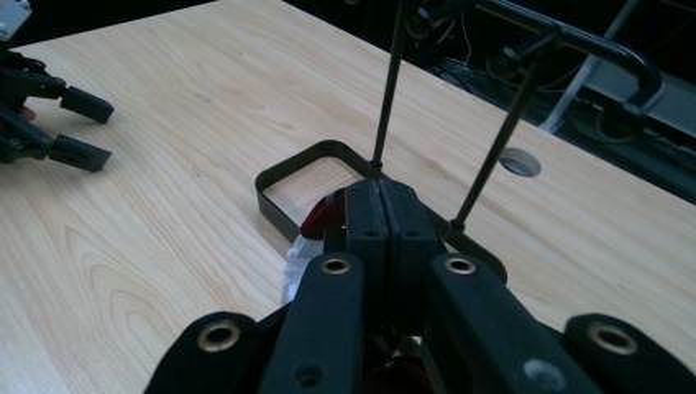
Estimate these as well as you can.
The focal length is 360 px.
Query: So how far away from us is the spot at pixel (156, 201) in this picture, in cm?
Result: 31.0 cm
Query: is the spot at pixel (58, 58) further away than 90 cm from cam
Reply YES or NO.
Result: NO
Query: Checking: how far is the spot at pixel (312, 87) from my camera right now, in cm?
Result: 45.7 cm
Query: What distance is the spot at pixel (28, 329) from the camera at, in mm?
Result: 230 mm
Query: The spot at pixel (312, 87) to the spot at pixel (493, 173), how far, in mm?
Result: 243 mm
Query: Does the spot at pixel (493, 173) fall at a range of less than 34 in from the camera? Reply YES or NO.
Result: YES
